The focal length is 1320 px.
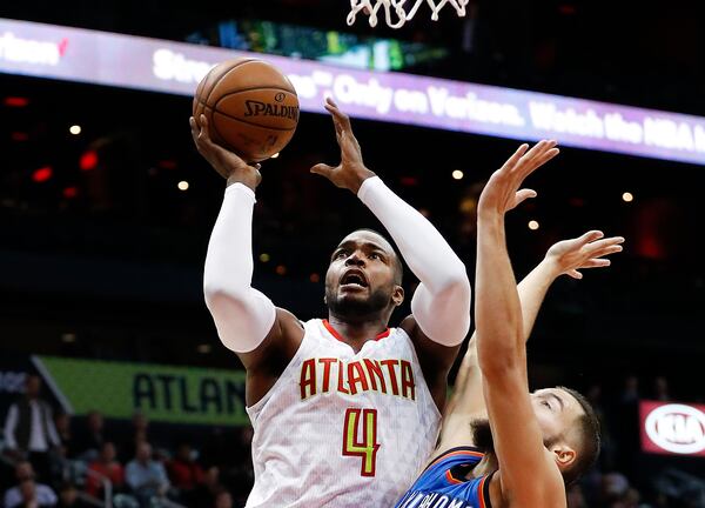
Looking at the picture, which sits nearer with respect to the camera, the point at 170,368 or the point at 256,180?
the point at 256,180

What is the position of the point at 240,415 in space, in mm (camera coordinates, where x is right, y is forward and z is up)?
(-1181, 13883, -1700)

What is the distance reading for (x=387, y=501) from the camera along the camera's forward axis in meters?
4.04

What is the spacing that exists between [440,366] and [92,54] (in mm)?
9718

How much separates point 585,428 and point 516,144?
11491 millimetres

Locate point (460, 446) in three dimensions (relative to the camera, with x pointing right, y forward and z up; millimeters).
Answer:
(338, 4152, -605)

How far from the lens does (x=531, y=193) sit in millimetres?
3871

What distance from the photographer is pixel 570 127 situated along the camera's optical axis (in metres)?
15.1

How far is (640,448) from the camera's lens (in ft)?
47.5

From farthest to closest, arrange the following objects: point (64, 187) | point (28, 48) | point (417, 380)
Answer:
point (64, 187), point (28, 48), point (417, 380)

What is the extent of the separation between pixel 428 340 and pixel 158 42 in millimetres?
9787

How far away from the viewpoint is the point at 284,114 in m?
4.24

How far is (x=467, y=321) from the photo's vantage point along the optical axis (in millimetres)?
4152

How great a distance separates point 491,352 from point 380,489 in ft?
2.44

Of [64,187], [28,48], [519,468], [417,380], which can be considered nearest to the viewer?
[519,468]

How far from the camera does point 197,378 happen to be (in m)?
13.7

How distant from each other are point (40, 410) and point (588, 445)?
883 cm

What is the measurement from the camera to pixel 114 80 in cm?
1334

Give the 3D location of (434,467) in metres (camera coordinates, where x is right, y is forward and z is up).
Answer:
(0.25, 4.02, -0.65)

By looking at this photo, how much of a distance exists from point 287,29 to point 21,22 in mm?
2879

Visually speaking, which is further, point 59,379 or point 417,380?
point 59,379

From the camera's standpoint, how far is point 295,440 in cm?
405

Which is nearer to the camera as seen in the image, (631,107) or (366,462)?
(366,462)
